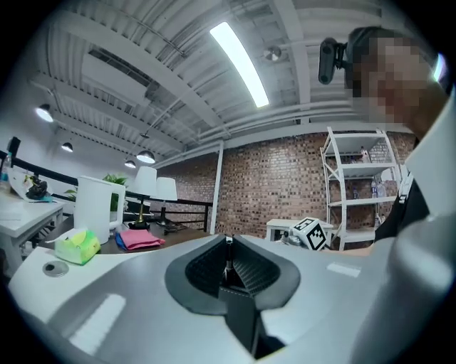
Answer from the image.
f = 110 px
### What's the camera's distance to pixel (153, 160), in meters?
2.773 meters

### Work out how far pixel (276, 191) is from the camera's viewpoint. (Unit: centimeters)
196.0 centimeters

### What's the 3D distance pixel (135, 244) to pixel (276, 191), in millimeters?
2102 millimeters

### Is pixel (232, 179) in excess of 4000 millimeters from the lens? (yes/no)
no

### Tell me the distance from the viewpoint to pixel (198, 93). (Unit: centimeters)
188.9 centimeters

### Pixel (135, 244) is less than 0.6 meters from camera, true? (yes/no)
yes

